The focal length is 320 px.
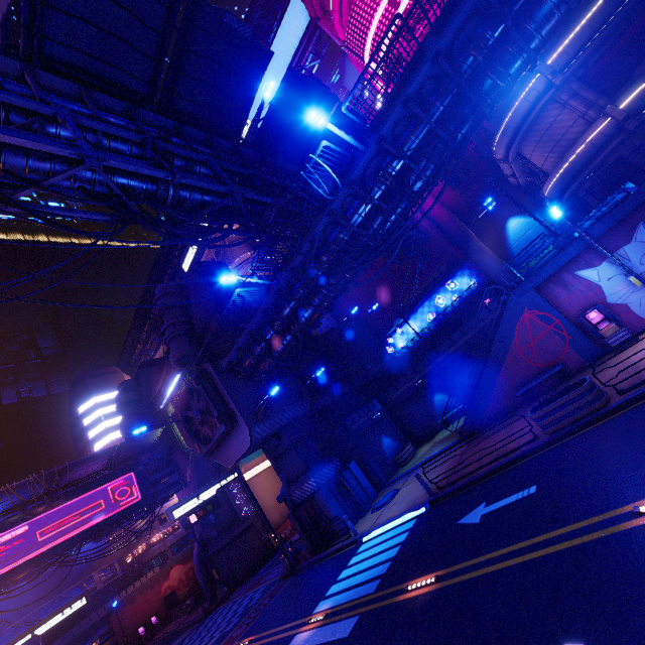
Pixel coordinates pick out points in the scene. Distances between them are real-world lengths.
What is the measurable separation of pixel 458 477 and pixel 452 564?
569cm

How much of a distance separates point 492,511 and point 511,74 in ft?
49.6

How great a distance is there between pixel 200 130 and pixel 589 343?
20.4 m

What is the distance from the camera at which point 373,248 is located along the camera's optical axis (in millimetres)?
15305

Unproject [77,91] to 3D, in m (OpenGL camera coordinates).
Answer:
(-8.49, 8.00, -11.16)

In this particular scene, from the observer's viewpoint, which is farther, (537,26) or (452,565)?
(537,26)

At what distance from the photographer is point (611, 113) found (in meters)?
17.0

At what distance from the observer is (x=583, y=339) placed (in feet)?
49.0

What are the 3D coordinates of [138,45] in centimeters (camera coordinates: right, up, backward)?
(-667, 1003, -1170)

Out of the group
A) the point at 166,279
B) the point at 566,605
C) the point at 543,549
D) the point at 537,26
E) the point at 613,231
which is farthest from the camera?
the point at 166,279

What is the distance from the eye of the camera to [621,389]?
32.9ft

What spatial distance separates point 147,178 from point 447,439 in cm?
2173

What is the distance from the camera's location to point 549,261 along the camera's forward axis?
15289 millimetres

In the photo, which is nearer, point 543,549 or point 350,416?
point 543,549

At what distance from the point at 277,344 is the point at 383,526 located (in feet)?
37.0

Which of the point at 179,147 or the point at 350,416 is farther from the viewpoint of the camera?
the point at 350,416

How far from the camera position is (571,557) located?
6121 millimetres

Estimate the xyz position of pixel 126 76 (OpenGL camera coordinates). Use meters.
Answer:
(-7.34, 9.23, -12.08)

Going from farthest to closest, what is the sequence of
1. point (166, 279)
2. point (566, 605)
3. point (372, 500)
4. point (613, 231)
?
point (166, 279) > point (372, 500) > point (613, 231) > point (566, 605)

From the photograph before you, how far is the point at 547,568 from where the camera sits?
629cm

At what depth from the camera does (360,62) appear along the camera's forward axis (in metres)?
26.2

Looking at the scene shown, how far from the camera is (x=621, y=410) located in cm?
967

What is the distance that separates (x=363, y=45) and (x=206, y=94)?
17372 millimetres
